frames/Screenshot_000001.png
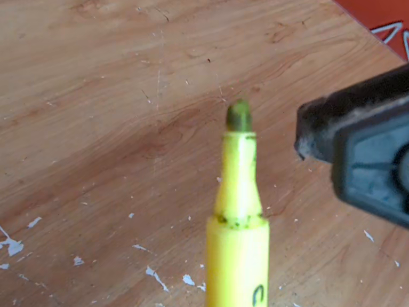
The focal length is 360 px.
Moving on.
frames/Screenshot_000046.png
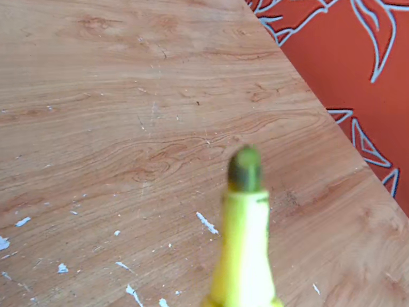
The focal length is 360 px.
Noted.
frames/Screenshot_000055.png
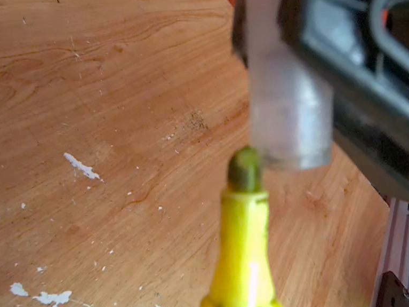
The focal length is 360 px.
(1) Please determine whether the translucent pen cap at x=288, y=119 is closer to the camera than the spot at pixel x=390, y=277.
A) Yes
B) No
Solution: A
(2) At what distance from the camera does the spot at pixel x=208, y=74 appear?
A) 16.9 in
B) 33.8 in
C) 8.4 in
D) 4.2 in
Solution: A
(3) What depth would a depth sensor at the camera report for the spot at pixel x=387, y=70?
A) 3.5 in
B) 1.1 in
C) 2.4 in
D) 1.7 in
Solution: C
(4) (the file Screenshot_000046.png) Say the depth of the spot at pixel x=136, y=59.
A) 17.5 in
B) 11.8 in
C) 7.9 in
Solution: A
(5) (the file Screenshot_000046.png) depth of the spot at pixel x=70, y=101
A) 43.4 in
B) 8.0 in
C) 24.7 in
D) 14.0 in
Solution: D
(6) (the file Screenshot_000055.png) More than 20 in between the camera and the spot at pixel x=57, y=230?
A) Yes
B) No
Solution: B
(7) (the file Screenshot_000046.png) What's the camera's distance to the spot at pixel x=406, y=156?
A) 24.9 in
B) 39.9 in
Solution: A
